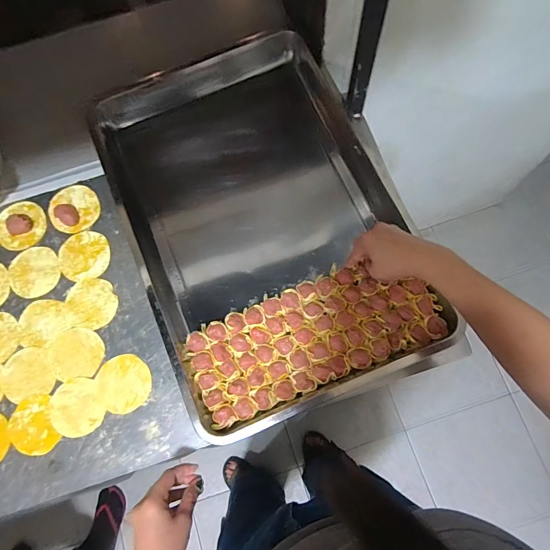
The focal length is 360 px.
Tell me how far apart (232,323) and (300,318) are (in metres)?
0.098

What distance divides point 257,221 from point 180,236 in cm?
13.0

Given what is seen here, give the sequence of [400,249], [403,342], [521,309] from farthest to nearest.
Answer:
[403,342] → [400,249] → [521,309]

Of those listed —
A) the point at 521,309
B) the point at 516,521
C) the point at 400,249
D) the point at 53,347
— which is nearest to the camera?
the point at 521,309

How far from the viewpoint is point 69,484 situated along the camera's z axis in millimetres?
472

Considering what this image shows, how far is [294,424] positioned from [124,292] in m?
0.876

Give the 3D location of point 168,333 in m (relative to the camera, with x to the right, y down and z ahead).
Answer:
(-0.147, 0.085, 0.498)

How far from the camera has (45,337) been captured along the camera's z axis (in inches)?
21.80

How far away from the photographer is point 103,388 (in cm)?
52.2

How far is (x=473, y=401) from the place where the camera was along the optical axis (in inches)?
47.18

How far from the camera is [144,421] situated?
50.4 cm

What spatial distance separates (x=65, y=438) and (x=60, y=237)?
1.054 feet

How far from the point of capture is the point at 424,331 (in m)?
0.491

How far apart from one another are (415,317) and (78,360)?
50.1 centimetres

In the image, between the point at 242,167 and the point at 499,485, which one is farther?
the point at 499,485

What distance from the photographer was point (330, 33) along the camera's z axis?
60.7 cm

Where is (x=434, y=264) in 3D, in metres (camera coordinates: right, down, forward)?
(0.182, -0.009, 0.412)

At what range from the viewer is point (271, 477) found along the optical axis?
1.191 meters

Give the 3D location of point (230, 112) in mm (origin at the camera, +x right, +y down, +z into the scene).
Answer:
(-80, -289, 708)

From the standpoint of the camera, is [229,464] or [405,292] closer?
[405,292]

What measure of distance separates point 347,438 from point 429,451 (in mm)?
290

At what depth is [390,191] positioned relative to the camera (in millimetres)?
550

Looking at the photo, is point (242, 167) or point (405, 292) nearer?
point (405, 292)
